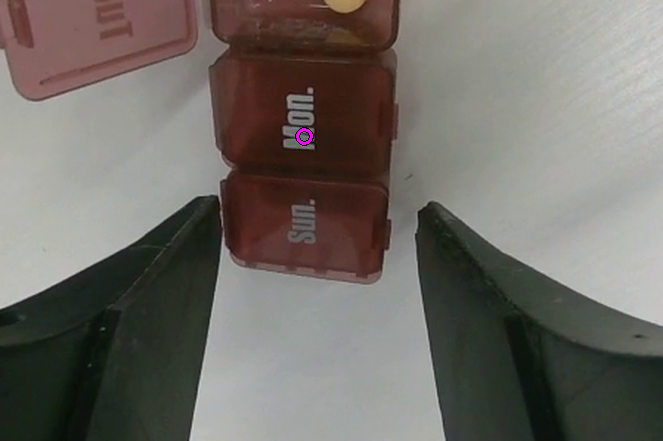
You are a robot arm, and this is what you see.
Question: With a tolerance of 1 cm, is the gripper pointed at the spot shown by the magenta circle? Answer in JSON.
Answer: {"estimate": false}

